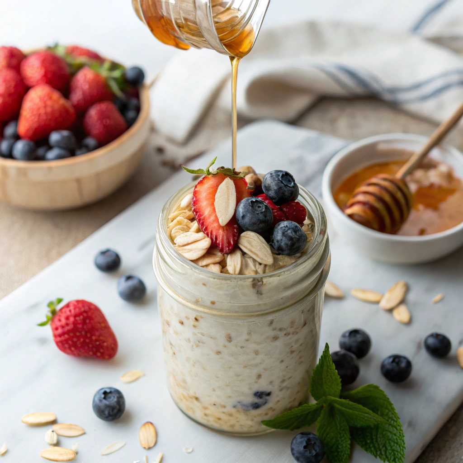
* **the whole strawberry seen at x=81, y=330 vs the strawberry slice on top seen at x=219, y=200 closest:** The strawberry slice on top.
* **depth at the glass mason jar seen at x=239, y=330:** 364mm.
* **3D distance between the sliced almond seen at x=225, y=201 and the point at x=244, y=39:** 90mm.
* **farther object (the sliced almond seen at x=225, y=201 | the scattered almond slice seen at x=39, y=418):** The scattered almond slice.
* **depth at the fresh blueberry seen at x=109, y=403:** 413mm.
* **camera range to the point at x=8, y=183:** 529mm.
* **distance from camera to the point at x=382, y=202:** 505mm.
